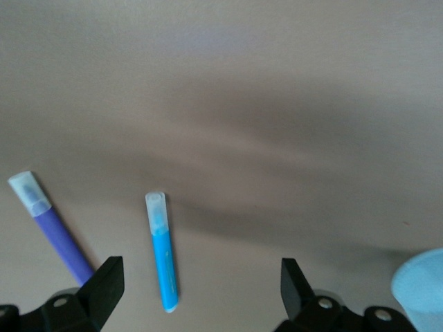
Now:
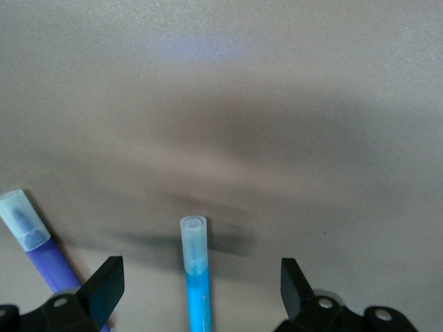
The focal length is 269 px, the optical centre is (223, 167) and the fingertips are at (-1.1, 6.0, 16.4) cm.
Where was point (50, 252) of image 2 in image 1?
[51, 219]
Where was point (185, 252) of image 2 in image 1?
[150, 218]
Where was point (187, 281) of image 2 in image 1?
[153, 239]
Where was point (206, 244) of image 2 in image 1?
[165, 212]
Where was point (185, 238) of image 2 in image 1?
[149, 208]
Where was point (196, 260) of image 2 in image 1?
[158, 224]
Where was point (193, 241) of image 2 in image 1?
[155, 210]
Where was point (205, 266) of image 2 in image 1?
[166, 229]
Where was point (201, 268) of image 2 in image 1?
[163, 230]
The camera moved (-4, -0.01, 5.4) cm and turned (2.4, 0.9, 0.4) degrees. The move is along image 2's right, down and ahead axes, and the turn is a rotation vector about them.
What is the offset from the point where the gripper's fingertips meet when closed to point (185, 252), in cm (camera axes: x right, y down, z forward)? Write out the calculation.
In image 1: (150, 218)
Lens distortion: small
Without the rotation = (150, 218) rotated by (-2.4, -0.9, -0.4) degrees = (145, 231)
Parallax in x = 145 - 185 = -40 px
Pixels from centre = 145 - 223 = -78 px
Depth = (focal length * move right - pixels from centre * move ahead) / parallax = (269 * (-4) - (-78) * 5.4) / (-40) = (-1076 - (-421.2)) / (-40) = -654.8 / (-40) = 16.4 cm
Right of the camera = (x - centre x) * depth / focal length = (185 - 223) * 16.4 / 269 = -2.3 cm
Down from the camera = (y - centre y) * depth / focal length = (252 - 167) * 16.4 / 269 = 5.2 cm
Offset = (right, down, depth) - fingertips = (-2.3, 5.2, 16.4) - (-1.1, 6.0, 16.4) = (-1.2, -0.8, 0.0) cm
Would the fingertips close on that exact spot? yes
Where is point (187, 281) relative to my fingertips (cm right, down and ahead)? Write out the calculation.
In image 1: (153, 239)
Lens distortion: small
Without the rotation = (153, 239) rotated by (-2.4, -0.9, -0.4) degrees = (148, 252)
Parallax in x = 148 - 187 = -39 px
Pixels from centre = 148 - 223 = -75 px
Depth = (focal length * move right - pixels from centre * move ahead) / parallax = (269 * (-4) - (-75) * 5.4) / (-39) = (-1076 - (-405)) / (-39) = -671 / (-39) = 17.2 cm
Right of the camera = (x - centre x) * depth / focal length = (187 - 223) * 17.2 / 269 = -2.3 cm
Down from the camera = (y - centre y) * depth / focal length = (281 - 167) * 17.2 / 269 = 7.3 cm
Offset = (right, down, depth) - fingertips = (-2.3, 7.3, 17.2) - (-1.1, 6.0, 16.4) = (-1.2, 1.3, 0.8) cm
Would the fingertips close on that exact spot? maybe
